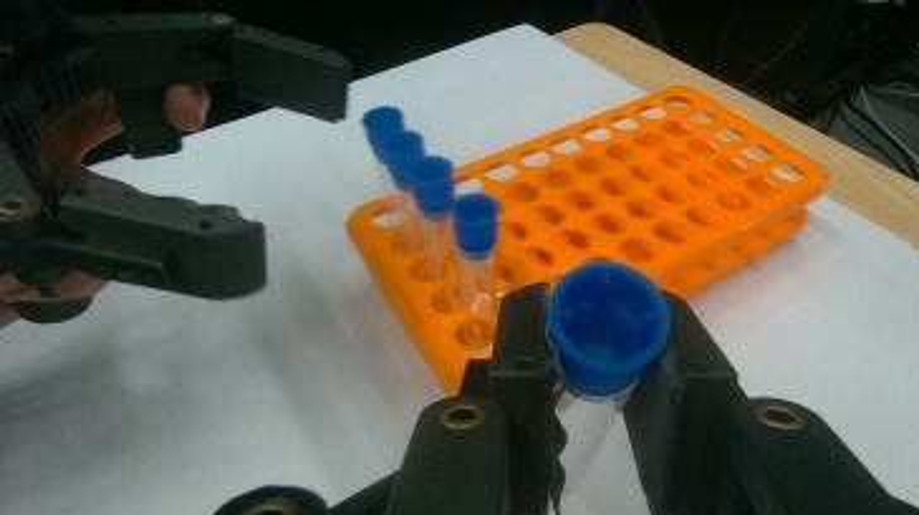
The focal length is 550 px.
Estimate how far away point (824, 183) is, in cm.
30.1
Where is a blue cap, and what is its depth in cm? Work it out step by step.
Pixel: (607, 331)
Edges: (608, 263), (608, 397)
Apparent size = 397 - 263 = 134 px
Real size ≈ 2.1 cm
Depth = focal length * real size / apparent size = 550 * 2.1 / 134 = 8.6 cm
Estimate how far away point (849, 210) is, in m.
0.356
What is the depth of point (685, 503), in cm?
8.0
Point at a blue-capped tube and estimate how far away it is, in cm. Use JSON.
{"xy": [478, 210], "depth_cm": 18.7}
